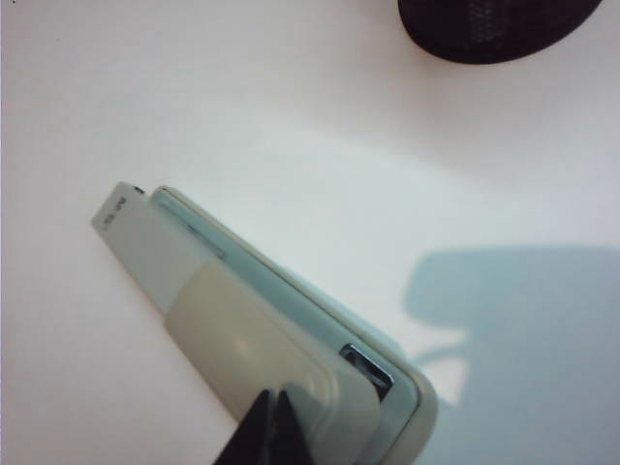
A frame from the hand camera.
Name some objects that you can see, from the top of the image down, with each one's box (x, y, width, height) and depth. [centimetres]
1. black mesh cup: [398, 0, 203, 64], 17.0 cm
2. white stapler: [92, 183, 345, 282], 11.9 cm

